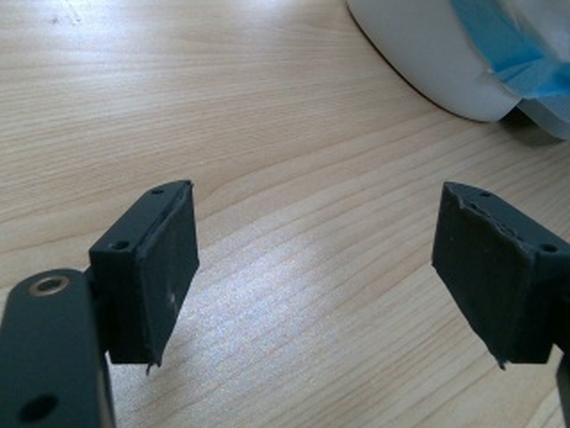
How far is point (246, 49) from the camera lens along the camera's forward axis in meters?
0.233

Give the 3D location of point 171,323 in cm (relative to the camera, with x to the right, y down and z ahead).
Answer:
(-2.6, 2.5, 9.0)

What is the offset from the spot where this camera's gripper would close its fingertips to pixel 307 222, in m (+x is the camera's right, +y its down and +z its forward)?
(-0.002, 0.001, 0.057)

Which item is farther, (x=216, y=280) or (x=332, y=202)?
(x=332, y=202)

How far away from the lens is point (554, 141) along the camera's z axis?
25.4 cm

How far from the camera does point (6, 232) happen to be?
0.136 metres

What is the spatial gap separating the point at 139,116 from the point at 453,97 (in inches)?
7.12

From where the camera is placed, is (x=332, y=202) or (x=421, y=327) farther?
(x=332, y=202)

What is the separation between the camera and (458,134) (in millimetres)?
233

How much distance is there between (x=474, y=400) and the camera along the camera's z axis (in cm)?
13.9

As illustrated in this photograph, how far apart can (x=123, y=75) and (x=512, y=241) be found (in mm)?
188

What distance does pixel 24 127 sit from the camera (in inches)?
6.41

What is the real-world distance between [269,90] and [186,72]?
4.6cm

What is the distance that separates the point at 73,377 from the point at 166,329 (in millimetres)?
34

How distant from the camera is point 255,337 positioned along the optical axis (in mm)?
135

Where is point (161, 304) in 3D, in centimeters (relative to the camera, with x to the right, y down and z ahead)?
(-2.6, 1.9, 8.2)

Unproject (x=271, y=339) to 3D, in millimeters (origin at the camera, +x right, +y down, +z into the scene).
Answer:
(-5, 44, 136)

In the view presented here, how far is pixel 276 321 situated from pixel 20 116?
0.138 metres

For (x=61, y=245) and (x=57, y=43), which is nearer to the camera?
(x=61, y=245)

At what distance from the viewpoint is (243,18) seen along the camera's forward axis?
0.824ft

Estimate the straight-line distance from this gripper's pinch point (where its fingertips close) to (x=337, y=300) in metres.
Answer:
0.051

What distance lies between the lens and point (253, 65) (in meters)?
0.225

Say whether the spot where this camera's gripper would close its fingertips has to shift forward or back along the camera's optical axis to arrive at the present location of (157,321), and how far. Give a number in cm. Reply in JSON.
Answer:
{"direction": "back", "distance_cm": 3.1}

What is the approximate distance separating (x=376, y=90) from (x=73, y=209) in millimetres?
182

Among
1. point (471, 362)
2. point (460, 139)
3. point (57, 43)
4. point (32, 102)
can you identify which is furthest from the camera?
point (460, 139)

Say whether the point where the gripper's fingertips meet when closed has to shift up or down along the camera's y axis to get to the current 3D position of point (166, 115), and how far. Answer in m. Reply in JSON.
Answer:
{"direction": "up", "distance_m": 0.049}

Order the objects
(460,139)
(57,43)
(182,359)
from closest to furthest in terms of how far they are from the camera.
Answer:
(182,359) < (57,43) < (460,139)
